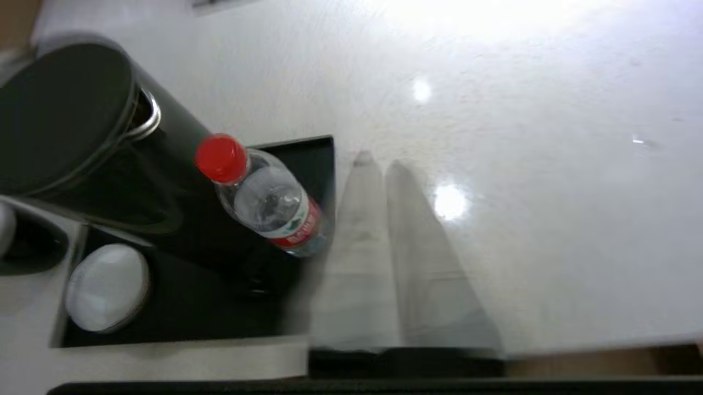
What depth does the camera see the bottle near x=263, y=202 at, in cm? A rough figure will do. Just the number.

29

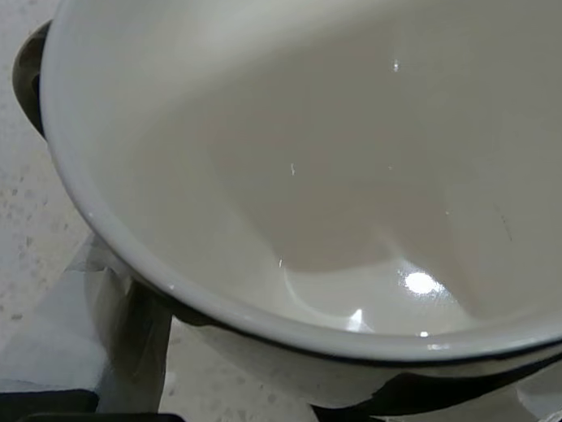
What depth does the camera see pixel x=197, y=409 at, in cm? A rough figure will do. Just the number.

18

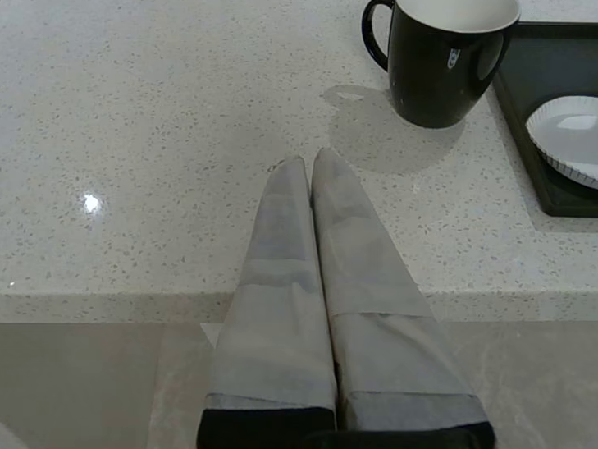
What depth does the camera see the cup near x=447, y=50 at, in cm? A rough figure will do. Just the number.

38

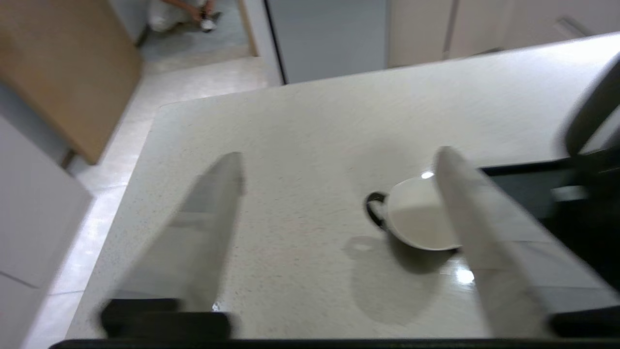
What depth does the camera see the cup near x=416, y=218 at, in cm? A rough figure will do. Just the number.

35

